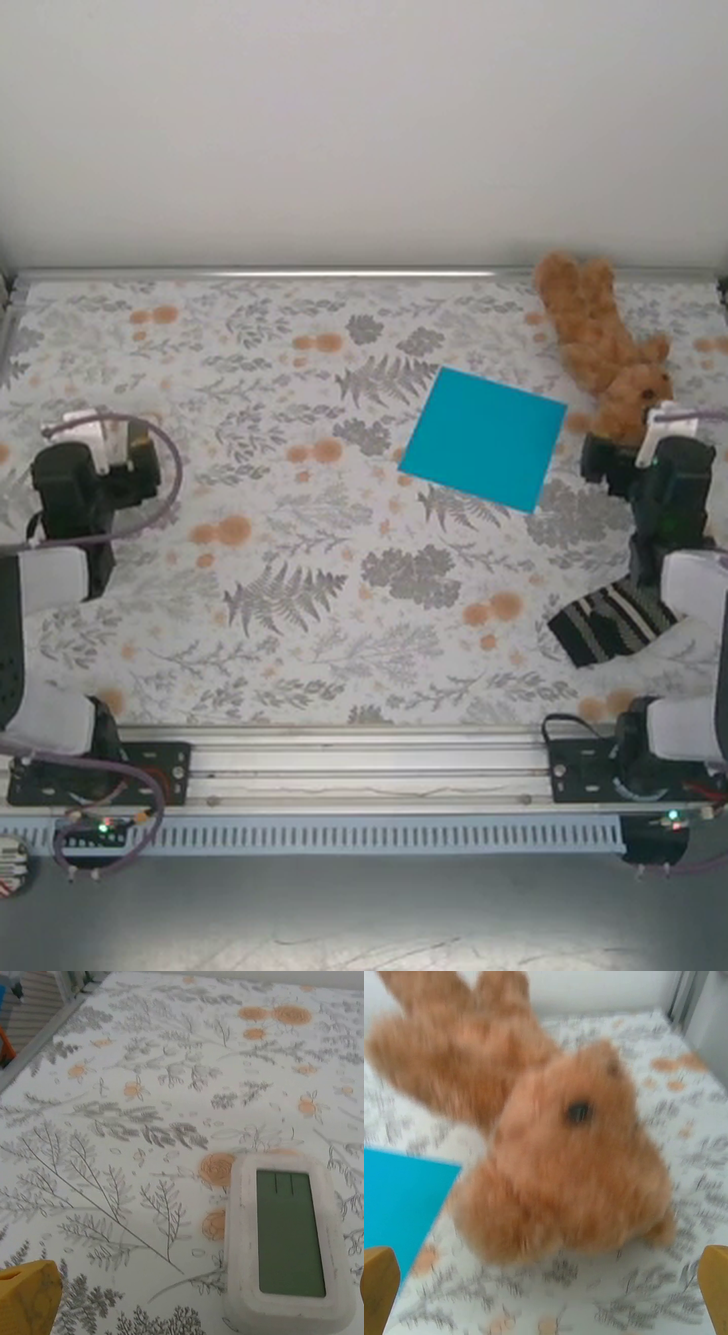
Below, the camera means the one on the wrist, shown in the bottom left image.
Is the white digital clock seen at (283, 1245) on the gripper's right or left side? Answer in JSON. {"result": "right"}
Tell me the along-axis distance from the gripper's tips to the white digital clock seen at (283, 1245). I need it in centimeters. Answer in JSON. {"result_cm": 4.3}
